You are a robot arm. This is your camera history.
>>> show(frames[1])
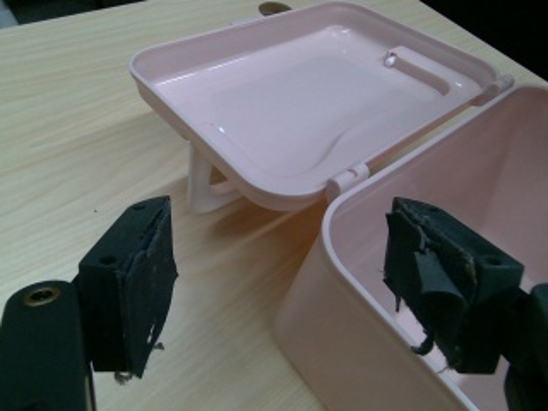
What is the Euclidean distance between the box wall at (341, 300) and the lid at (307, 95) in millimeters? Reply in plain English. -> The estimated distance from the lid at (307, 95) to the box wall at (341, 300) is 163mm.
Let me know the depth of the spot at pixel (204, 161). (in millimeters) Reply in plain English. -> The estimated depth of the spot at pixel (204, 161) from the camera is 235mm.
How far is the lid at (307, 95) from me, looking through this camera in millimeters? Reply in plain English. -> The estimated depth of the lid at (307, 95) from the camera is 266mm.
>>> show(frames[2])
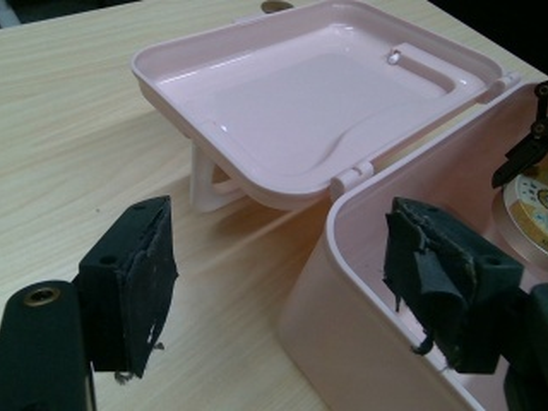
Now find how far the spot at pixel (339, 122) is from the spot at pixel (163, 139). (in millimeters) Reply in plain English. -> The spot at pixel (163, 139) and the spot at pixel (339, 122) are 164mm apart.
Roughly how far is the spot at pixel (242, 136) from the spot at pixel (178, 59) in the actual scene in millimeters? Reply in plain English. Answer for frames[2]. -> The segment joining the spot at pixel (242, 136) and the spot at pixel (178, 59) has a length of 79mm.
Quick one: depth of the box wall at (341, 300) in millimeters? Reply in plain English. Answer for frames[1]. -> The scene depth at the box wall at (341, 300) is 152mm.
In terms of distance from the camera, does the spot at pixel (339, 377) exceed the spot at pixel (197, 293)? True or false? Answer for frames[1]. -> False
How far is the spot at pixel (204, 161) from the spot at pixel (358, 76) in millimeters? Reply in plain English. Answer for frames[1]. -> The Euclidean distance from the spot at pixel (204, 161) to the spot at pixel (358, 76) measures 142mm.
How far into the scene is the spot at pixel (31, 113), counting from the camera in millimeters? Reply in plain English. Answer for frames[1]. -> The scene depth at the spot at pixel (31, 113) is 317mm.
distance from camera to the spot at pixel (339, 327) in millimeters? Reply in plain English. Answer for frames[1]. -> The range from the camera to the spot at pixel (339, 327) is 165mm.
